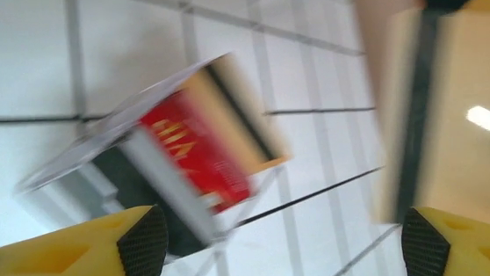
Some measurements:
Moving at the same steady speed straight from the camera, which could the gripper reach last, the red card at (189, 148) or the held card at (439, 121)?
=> the red card
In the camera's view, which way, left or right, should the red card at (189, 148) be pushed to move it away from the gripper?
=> left
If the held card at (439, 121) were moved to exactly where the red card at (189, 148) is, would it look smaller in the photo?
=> yes
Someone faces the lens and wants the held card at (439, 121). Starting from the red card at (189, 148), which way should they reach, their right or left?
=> left
